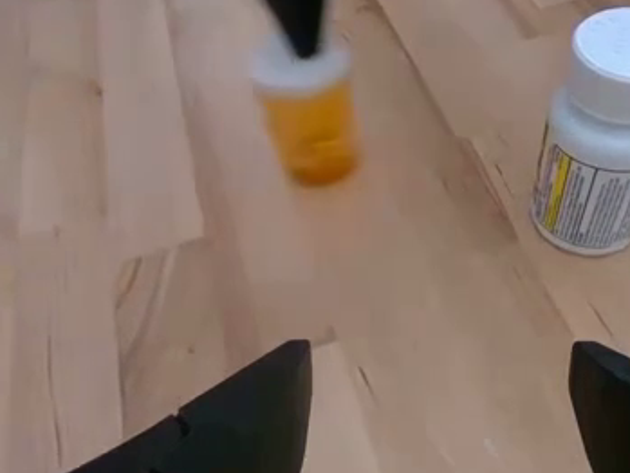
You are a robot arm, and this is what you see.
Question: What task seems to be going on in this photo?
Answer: A robot seems to be handling small bottles on a tabletop.

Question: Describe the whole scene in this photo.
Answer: A light wooden surface made of joined planks fills the view. A blurry orange container with a white top is near the upper middle, with something dark touching its top, and a white bottle with a printed label stands at the right. Two dark gripper fingers reach in from the bottom and right edges.

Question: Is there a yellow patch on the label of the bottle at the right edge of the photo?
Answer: Yes, there is.

Question: What's the z-distance of the white-capped labelled bottle at <609, 129> from the camera, in cm? Number only.
Answer: 19.9

Question: Note to self: check how much farther the point at <91, 412> is from the camera than the point at <304, 383>. Use cm. Number only.
Answer: 15.2

Question: The point at <24, 130> and the point at <327, 260>: which one is nearer to the camera?
Answer: point at <327, 260>

